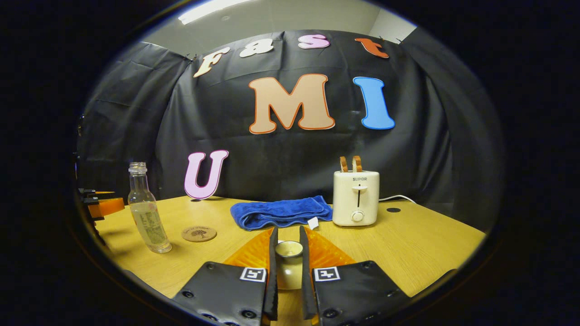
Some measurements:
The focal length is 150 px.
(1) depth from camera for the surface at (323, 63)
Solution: Close to 0.625 m.
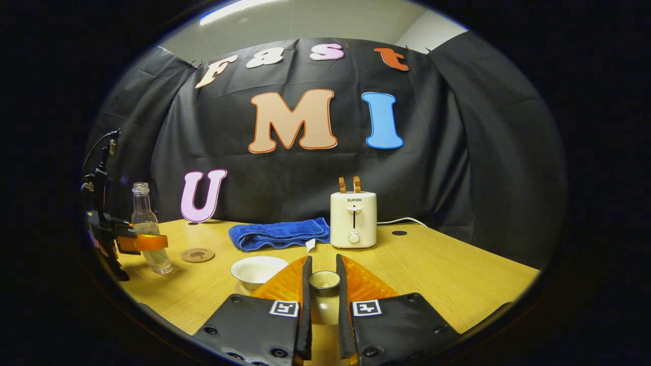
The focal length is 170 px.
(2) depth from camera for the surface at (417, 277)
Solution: Close to 0.252 m.
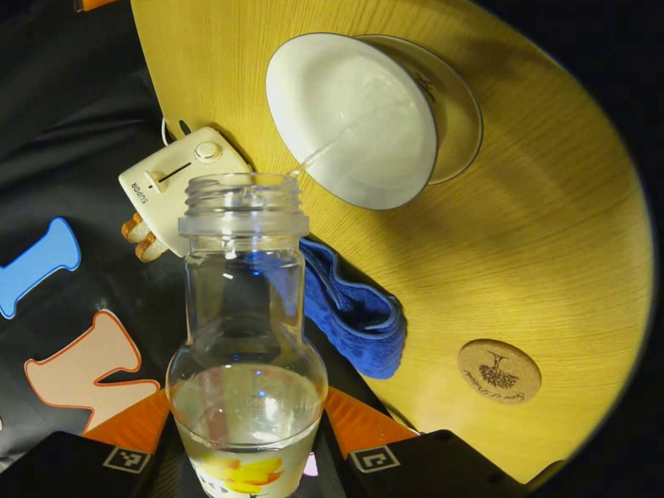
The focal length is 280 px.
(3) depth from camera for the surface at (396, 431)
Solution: Close to 0.085 m.
